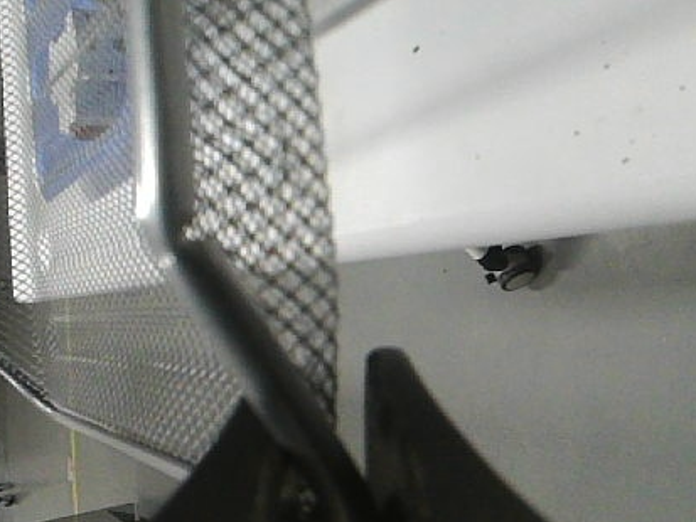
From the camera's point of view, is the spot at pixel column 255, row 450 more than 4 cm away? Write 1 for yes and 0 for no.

1

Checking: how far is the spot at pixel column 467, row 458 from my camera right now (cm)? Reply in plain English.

It's about 8.6 cm away.

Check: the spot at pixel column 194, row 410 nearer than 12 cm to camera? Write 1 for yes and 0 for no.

0

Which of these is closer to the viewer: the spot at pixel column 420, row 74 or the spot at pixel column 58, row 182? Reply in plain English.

The spot at pixel column 420, row 74 is nearer the lens.

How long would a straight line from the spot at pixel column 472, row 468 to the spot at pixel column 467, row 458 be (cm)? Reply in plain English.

roughly 0.2 cm

